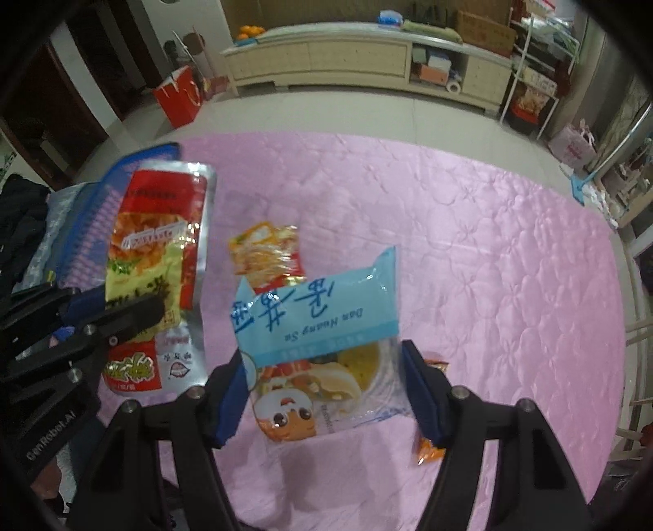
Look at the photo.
depth gap the small orange packet near (427, 449) vs the blue-topped pastry packet near (318, 319) (mm) = 77
depth gap the surface at (274, 76) vs the surface at (326, 487) (mm) = 954
depth gap the surface at (229, 101) vs the surface at (492, 243) (mm) = 1007
depth gap the surface at (253, 213) vs the surface at (284, 457) (mm) = 113
the surface at (241, 184) z-depth (mm) = 333
the small orange packet near (427, 449) to the surface at (241, 184) dist (mm) = 397
